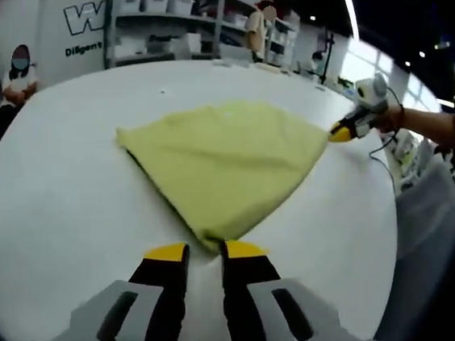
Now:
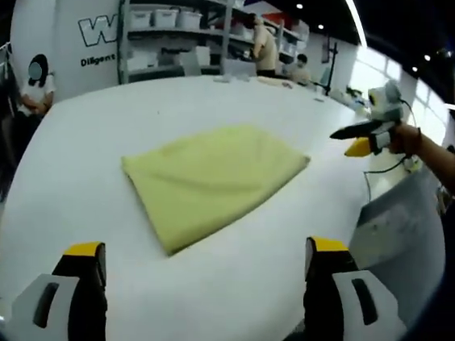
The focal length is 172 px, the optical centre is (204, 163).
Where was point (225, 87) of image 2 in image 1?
[225, 70]
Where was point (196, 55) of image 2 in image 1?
[187, 42]
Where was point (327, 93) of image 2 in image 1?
[322, 83]
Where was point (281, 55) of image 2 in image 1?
[272, 44]
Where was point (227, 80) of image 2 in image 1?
[226, 64]
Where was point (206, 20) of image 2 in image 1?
[198, 7]
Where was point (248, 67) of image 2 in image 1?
[245, 53]
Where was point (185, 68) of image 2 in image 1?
[176, 55]
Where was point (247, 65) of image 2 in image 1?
[244, 52]
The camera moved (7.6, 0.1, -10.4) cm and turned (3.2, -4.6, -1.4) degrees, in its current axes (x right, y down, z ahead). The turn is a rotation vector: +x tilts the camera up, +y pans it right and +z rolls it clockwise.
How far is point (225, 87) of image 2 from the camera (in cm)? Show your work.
In image 1: (225, 70)
Lens distortion: too large to triangulate
Estimated depth ≈ 89.9 cm
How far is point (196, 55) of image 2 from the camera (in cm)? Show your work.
In image 1: (187, 42)
Lens distortion: too large to triangulate
Estimated depth ≈ 208.6 cm
